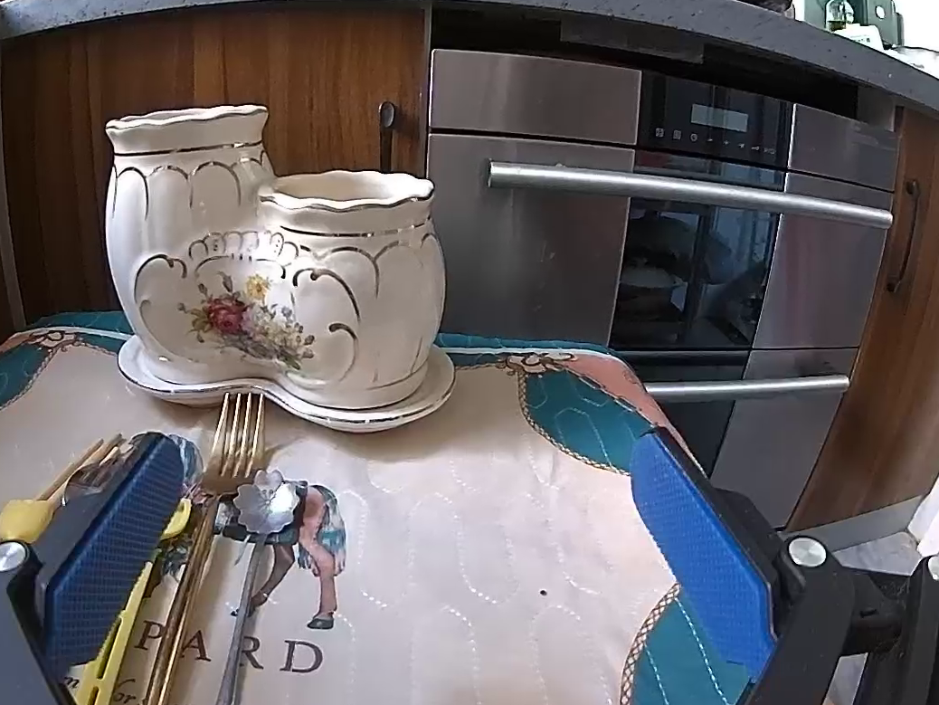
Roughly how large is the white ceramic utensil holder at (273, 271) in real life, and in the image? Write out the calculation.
Actual span ≈ 14.5 cm
Edges: (263, 107), (287, 410)
Span in pixels = sqrt((287 - 263)^2 + (410 - 107)^2) = 304 px
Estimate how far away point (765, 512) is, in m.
0.63
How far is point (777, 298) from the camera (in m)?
0.53
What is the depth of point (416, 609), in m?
0.17
